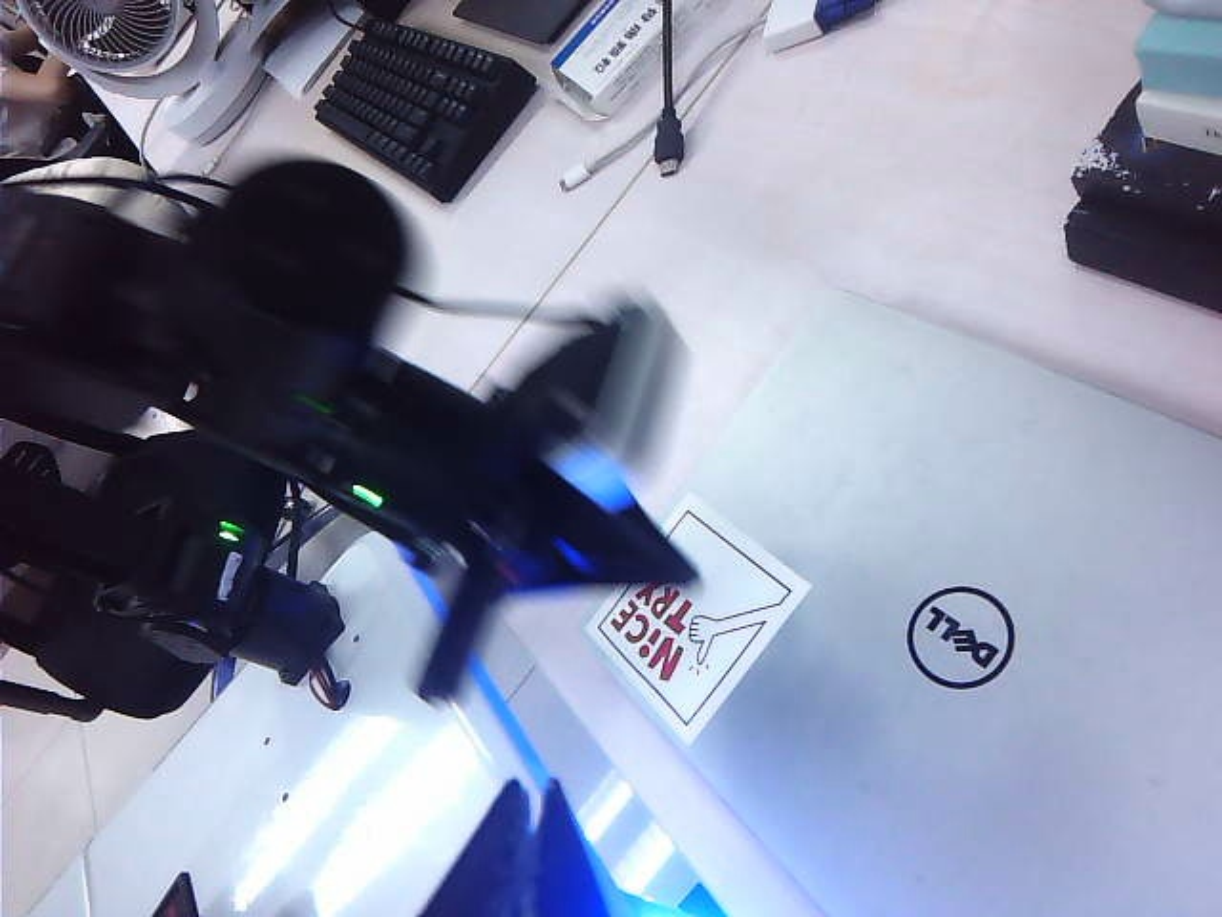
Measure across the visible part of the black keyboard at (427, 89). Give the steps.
Real span ≈ 13.3 cm
Edges: (381, 160), (458, 43)
Span in pixels = √((458 - 381)² + (160 - 43)²) = 140 px
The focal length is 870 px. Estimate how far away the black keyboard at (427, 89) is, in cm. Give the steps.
Depth = focal length × real span / span in pixels = 870 × 13.3 / 140 = 82.7 cm
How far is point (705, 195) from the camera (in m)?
0.582
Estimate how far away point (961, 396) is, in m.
0.392
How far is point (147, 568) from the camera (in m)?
0.486
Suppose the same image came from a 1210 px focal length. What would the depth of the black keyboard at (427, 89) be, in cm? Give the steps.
Depth = focal length × real span / span in pixels = 1210 × 13.3 / 140 = 115.0 cm
